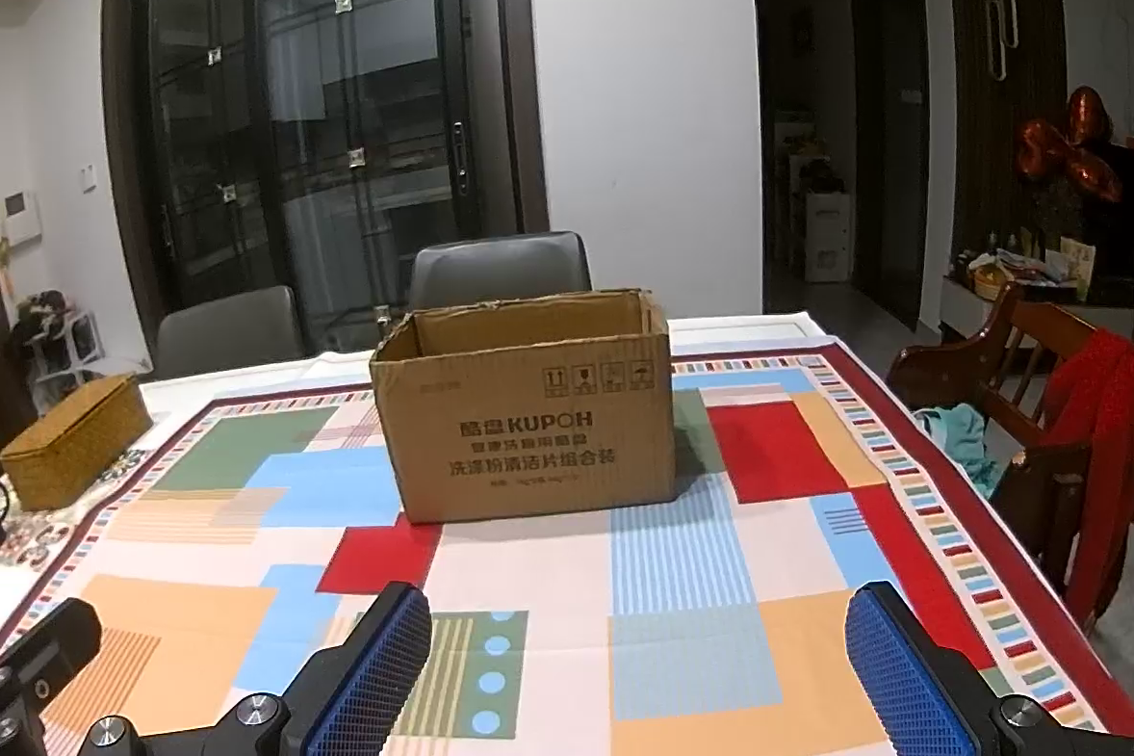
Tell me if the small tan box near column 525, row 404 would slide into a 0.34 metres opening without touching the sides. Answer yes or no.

yes

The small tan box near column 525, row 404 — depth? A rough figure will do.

0.44 metres

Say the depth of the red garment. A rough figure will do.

0.60 metres

